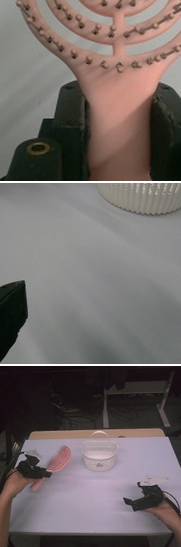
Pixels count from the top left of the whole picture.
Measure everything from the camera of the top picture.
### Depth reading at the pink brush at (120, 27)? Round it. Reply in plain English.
It's 3 inches away.

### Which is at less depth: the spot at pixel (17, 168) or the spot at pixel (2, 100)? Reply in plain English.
Should be the spot at pixel (17, 168).

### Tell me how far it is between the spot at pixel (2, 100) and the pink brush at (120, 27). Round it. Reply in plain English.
Estimated: 5 inches.

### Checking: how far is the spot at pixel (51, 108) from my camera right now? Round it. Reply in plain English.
Roughly 7 inches from the viewpoint.

